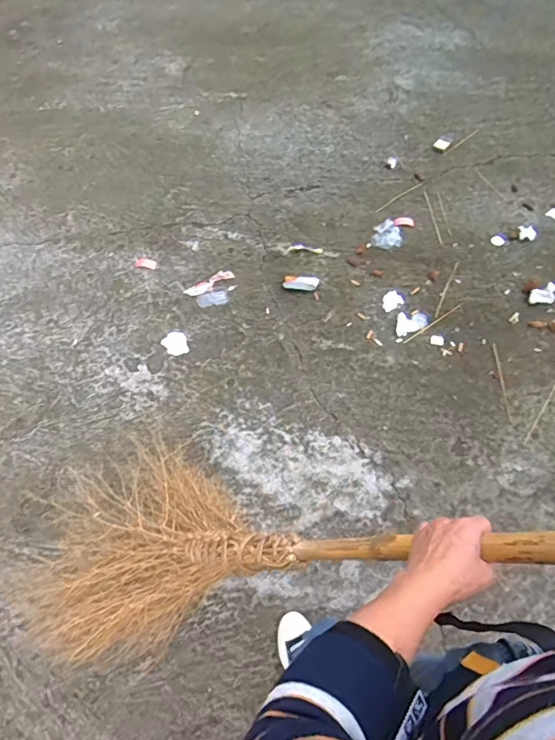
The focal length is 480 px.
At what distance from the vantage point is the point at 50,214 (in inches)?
86.49

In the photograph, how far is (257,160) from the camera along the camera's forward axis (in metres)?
2.386

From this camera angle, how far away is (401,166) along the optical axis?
2.394 meters

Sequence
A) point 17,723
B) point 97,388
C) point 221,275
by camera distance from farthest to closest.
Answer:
point 221,275 → point 97,388 → point 17,723

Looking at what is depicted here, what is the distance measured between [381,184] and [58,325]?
158.6cm

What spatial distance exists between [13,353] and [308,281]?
1139mm

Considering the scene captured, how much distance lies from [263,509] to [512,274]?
1369 millimetres

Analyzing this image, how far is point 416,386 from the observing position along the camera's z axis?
1.626 metres

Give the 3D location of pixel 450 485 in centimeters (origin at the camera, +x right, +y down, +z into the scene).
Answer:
(51.8, 34.6, 142.9)

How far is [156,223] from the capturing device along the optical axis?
213.9 cm

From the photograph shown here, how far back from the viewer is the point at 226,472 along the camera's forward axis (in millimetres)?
1464

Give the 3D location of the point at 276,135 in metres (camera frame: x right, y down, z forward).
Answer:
(-0.005, -1.240, 2.532)

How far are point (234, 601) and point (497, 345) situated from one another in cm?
122.5

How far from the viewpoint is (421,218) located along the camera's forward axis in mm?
2122

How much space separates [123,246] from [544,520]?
1854 mm

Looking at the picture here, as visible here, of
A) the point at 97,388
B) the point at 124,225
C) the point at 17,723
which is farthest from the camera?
the point at 124,225

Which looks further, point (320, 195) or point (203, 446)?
point (320, 195)

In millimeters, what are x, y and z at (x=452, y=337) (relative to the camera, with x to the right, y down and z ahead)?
(645, -120, 1760)

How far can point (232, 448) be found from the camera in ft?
4.964

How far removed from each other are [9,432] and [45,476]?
0.228 meters

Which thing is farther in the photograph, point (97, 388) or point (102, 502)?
point (97, 388)

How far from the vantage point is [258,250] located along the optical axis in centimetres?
201.8
